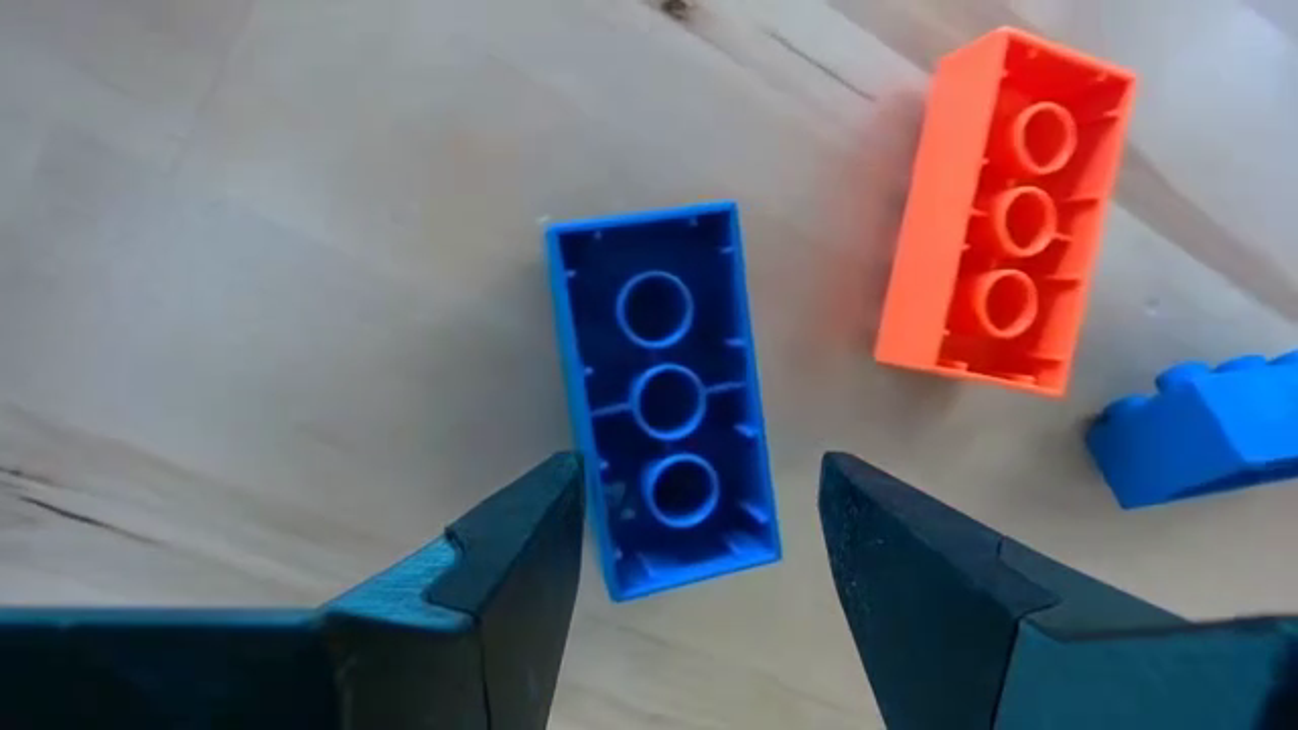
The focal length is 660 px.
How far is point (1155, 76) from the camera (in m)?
0.151
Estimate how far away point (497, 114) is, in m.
0.120
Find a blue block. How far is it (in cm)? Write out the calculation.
Position in the image: (645, 266)
Opposite edges: (639, 214), (690, 581)
Span in pixels = sqrt((690 - 639)**2 + (581 - 214)**2) = 371 px
Actual span ~ 6.4 cm
Distance from the camera = focal length * actual span / span in pixels = 660 * 6.4 / 371 = 11.4 cm
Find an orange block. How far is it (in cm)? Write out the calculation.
Position in the image: (1029, 102)
Opposite edges: (971, 378), (1042, 41)
Span in pixels = sqrt((1042 - 971)**2 + (378 - 41)**2) = 344 px
Actual span ~ 6.4 cm
Distance from the camera = focal length * actual span / span in pixels = 660 * 6.4 / 344 = 12.3 cm
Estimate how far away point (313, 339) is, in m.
0.118
